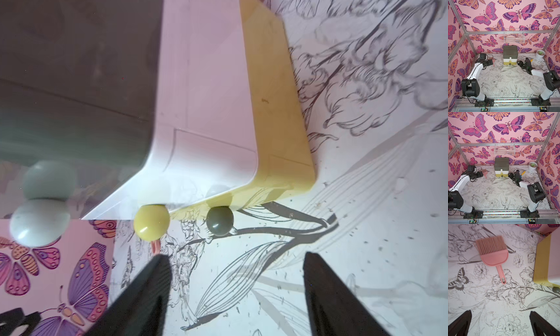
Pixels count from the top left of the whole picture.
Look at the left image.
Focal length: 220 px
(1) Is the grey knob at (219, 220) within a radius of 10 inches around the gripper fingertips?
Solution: yes
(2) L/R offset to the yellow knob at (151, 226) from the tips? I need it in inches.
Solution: left by 2.8 inches
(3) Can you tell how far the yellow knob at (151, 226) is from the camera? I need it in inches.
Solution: 7.0 inches
